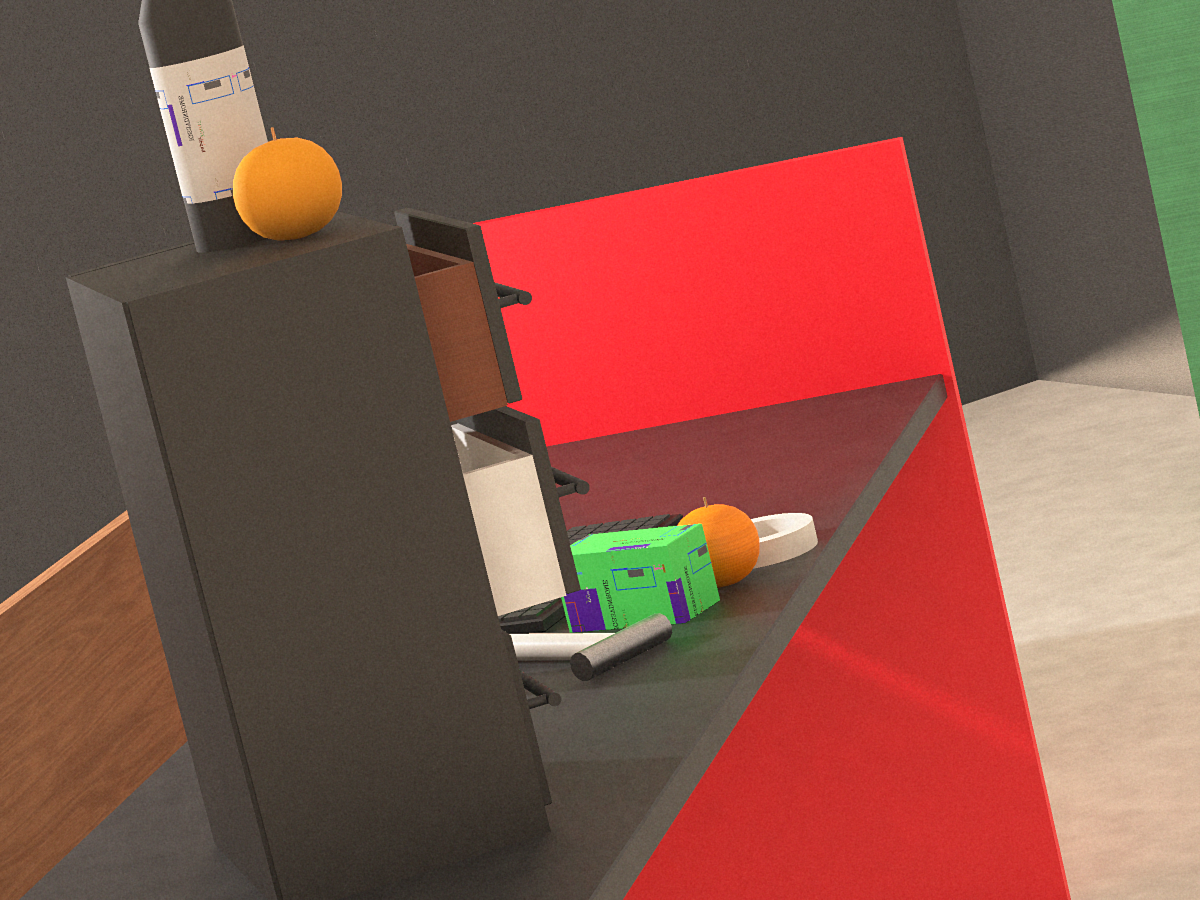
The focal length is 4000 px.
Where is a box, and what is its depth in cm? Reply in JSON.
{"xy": [640, 578], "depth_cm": 368.5}
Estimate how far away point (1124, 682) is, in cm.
553.8
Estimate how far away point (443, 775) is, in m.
3.08
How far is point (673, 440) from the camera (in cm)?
454.3
